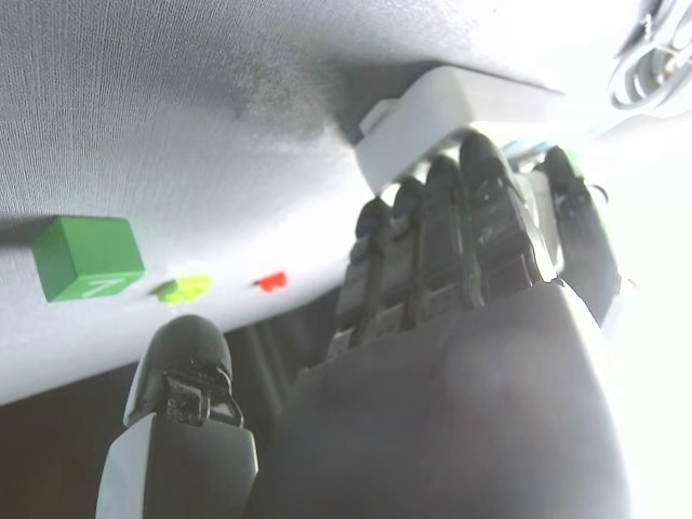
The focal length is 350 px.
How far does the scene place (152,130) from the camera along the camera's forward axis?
0.124 m

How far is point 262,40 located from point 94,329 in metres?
0.333

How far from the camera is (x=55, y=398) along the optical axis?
1.732 feet

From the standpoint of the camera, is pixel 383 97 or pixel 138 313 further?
pixel 138 313

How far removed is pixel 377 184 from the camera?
18.9cm

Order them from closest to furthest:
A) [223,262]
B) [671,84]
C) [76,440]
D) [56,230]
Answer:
1. [56,230]
2. [671,84]
3. [223,262]
4. [76,440]

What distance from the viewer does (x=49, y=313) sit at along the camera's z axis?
241 millimetres

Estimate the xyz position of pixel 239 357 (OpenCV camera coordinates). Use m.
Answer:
(-0.290, 0.181, 0.792)

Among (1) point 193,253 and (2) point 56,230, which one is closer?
(2) point 56,230

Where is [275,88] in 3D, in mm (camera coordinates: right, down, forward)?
(-35, -70, 132)

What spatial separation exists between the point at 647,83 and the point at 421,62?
7.81 inches

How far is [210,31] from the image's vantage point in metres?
0.099

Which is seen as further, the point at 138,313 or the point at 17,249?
the point at 138,313

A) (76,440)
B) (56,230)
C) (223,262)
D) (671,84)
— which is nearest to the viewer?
(56,230)

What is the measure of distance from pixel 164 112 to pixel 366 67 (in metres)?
0.077

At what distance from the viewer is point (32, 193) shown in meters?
0.127

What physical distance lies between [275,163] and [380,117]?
0.191 ft

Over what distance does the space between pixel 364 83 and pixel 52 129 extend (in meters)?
0.112

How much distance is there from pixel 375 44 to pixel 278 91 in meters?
0.040

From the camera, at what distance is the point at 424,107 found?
0.161 metres

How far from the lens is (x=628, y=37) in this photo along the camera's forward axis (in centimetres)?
20.8

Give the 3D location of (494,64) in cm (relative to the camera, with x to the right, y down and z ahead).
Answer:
(6.3, -10.8, 18.0)

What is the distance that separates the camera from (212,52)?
0.345 ft
